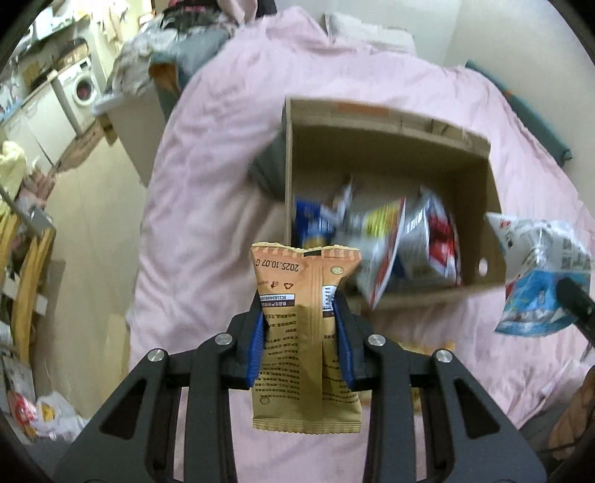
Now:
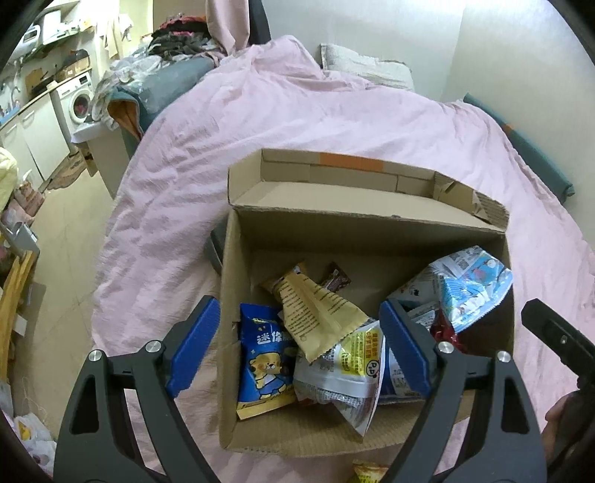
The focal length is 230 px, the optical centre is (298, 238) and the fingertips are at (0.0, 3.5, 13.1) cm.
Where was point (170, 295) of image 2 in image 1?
[219, 212]
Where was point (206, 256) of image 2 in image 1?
[250, 179]
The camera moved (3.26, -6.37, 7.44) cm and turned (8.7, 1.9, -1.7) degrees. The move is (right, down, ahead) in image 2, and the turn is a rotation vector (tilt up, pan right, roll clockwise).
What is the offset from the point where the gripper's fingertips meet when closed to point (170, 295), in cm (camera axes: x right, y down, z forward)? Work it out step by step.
Same point in image 1: (219, 212)
Lens distortion: too large to triangulate
Depth by eye ≈ 24.6 cm
Right of the camera ≈ -15.8 cm
Down from the camera ≈ 7.0 cm
Offset = (right, down, depth) − fingertips = (-15.8, 7.0, 24.6) − (0.0, 3.5, 13.1) = (-15.8, 3.5, 11.5) cm
Would closing now pinch that exact spot? no
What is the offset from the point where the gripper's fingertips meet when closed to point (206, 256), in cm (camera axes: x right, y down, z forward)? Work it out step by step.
Same point in image 1: (250, 179)
Lens distortion: too large to triangulate
Depth by eye ≈ 28.2 cm
Right of the camera ≈ -12.0 cm
Down from the camera ≈ 2.4 cm
Offset = (right, down, depth) − fingertips = (-12.0, 2.4, 28.2) − (0.0, 3.5, 13.1) = (-12.0, -1.1, 15.1) cm
Would closing now pinch that exact spot? no
